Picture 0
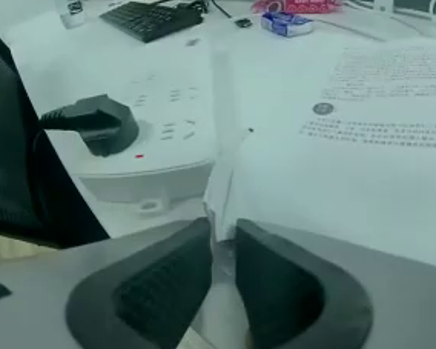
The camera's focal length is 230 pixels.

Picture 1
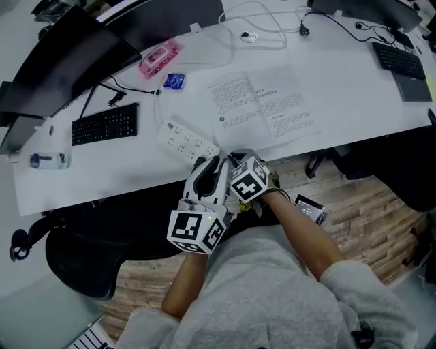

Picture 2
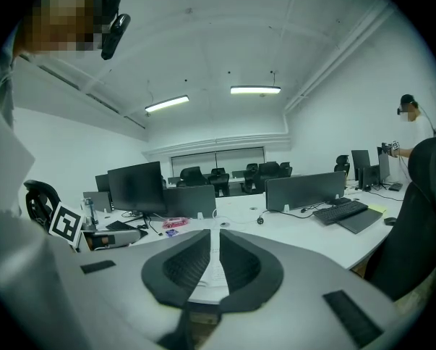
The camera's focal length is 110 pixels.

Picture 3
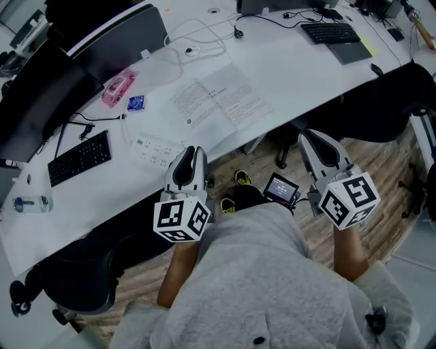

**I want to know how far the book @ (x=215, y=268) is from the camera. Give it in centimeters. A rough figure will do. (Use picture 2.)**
Around 32 cm

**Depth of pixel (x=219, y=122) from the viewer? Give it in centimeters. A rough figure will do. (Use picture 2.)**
Around 339 cm

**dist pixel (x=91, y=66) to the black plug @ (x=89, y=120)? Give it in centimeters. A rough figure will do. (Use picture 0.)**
Around 25 cm

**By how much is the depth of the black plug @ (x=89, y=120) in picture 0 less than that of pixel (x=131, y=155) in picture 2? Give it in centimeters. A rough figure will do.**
288 cm

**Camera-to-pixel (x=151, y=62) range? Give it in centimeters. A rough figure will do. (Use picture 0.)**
Around 30 cm

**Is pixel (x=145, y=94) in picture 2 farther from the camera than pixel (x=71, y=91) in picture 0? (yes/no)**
Yes

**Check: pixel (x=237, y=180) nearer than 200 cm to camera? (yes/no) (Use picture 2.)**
No

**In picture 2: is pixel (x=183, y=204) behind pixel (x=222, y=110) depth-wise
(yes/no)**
No

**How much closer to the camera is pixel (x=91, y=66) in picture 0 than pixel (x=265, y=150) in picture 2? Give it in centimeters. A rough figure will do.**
335 cm

